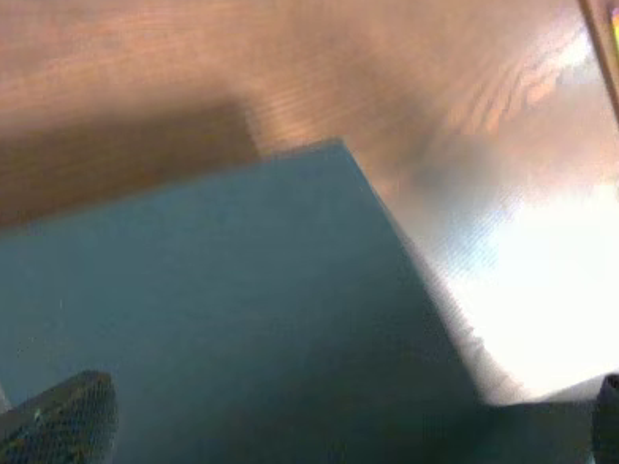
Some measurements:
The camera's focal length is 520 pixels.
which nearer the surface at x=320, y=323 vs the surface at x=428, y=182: surface at x=320, y=323
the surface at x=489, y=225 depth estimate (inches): 21
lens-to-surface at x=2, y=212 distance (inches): 11
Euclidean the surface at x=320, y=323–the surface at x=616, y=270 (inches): 25
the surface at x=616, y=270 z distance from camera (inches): 29
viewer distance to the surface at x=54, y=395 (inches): 3
